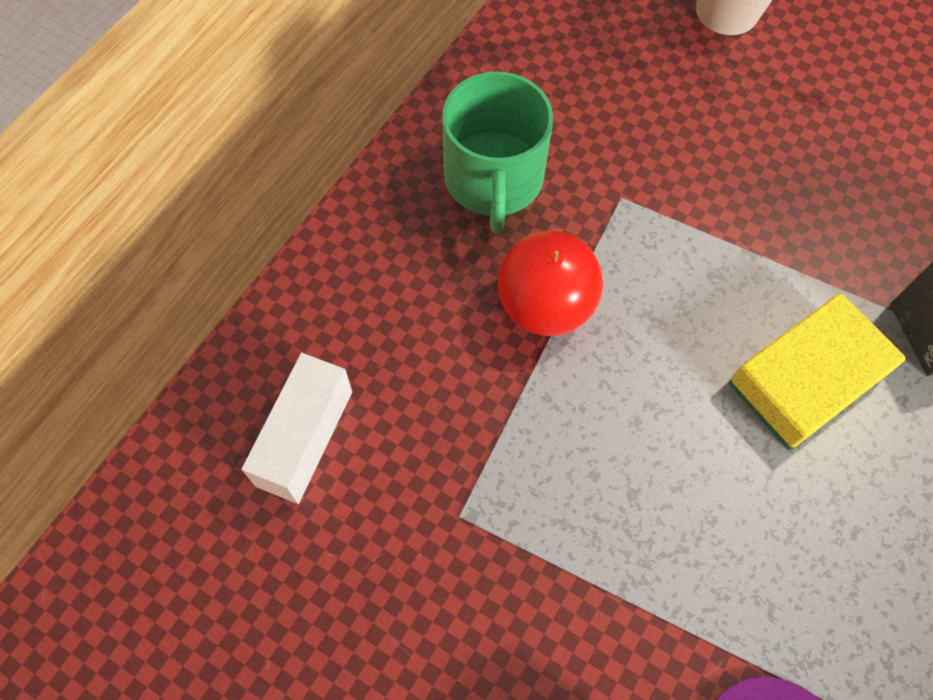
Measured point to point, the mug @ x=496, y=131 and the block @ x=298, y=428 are 31.6 cm apart.
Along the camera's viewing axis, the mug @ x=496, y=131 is 74.8 cm out.
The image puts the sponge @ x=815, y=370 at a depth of 63.0 cm.
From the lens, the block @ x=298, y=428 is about 59.9 cm away.
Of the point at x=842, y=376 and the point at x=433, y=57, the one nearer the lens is the point at x=842, y=376.
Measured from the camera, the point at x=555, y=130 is 75.6 cm away.
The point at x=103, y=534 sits 61.4 cm from the camera.
